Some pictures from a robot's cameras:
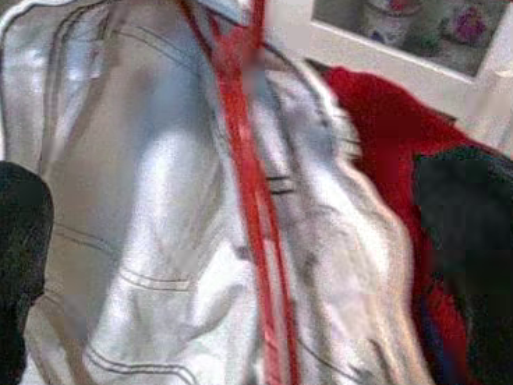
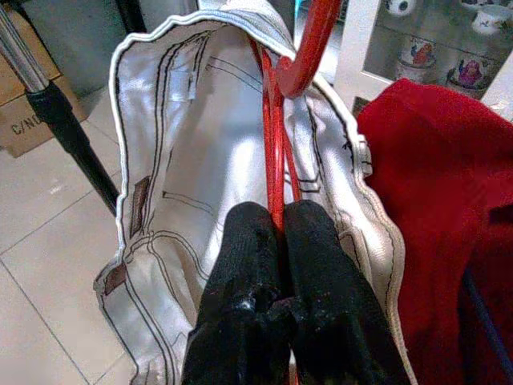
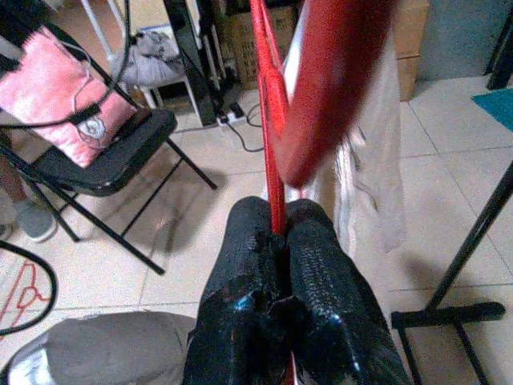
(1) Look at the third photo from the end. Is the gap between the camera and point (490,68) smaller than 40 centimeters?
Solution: Nope.
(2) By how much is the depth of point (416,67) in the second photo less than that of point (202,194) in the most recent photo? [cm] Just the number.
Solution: 53.0
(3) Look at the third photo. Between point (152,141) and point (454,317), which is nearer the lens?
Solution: point (454,317)
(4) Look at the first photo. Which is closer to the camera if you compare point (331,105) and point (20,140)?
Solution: point (331,105)
